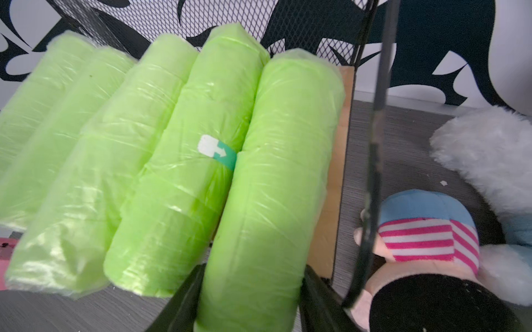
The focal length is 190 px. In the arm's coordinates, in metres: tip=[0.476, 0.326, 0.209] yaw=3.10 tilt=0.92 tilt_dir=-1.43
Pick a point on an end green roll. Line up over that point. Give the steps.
End green roll: at (276, 178)
Spot straight below the gripper: (257, 273)
Offset right in the picture ~ 0.015 m
Offset up in the picture ~ 0.037 m
Picture right, in the arm's axes = (cos(yaw), sin(yaw)) = (cos(3.10), sin(3.10)) = (-0.999, 0.042)
Picture up, in the arm's axes = (-sin(yaw), cos(yaw)) = (-0.042, -0.999)
Move = offset right * picture right + offset up * picture up = 0.015 * (-0.999, 0.042) + 0.037 * (-0.042, -0.999) = (-0.017, -0.036) m
Goal = tip + move = (0.476, 0.326) + (-0.017, -0.036) = (0.459, 0.290) m
Length of the move = sqrt((-0.017)**2 + (-0.036)**2) = 0.040 m
Lined up to begin with (within 0.02 m)? 0.040 >= 0.02, so no
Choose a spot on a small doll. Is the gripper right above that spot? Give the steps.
Small doll: at (417, 238)
Spot straight below the gripper: (257, 273)
Offset right in the picture ~ 0.135 m
Offset up in the picture ~ 0.025 m
Picture right, in the arm's axes = (cos(yaw), sin(yaw)) = (cos(3.10), sin(3.10)) = (-0.999, 0.042)
Picture up, in the arm's axes = (-sin(yaw), cos(yaw)) = (-0.042, -0.999)
Move = offset right * picture right + offset up * picture up = 0.135 * (-0.999, 0.042) + 0.025 * (-0.042, -0.999) = (-0.136, -0.019) m
Goal = tip + move = (0.476, 0.326) + (-0.136, -0.019) = (0.340, 0.307) m
Length of the move = sqrt((-0.136)**2 + (-0.019)**2) = 0.137 m
Lined up (within 0.02 m)? 0.137 >= 0.02, so no
